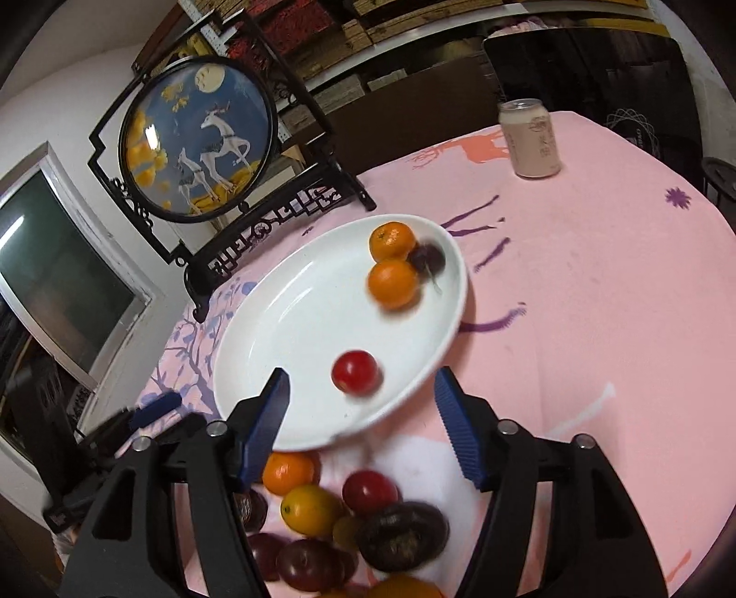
(1) What is the distance between the camera and point (x=542, y=478), in centimeters? A rough figure will do. Tell me briefly.
Solution: The scene depth at point (x=542, y=478) is 6 centimetres.
(2) distance camera point (x=392, y=519)
Answer in centimeters. A rough figure will do. Tell me briefly.
Solution: Point (x=392, y=519) has a depth from the camera of 10 centimetres.
(3) How much depth separates point (x=291, y=481) from point (x=500, y=313), in centimeters? A rough figure will do. Tell me briefly.
Solution: The range offset of point (x=500, y=313) beyond point (x=291, y=481) is 4 centimetres.
(4) Find the distance between point (x=374, y=283) and the camera. Answer in centimeters. A rough figure will do. Tell me briefly.
Solution: The range from the camera to point (x=374, y=283) is 22 centimetres.
(5) At what distance from the camera does point (x=172, y=311) appear, in centimeters? A rough figure will do. Tell me briefly.
Solution: Along the camera's viewing axis, point (x=172, y=311) is 118 centimetres out.
(6) Point (x=136, y=288) — depth, in centimeters? A rough figure will do. Tell me briefly.
Solution: The camera is separated from point (x=136, y=288) by 108 centimetres.
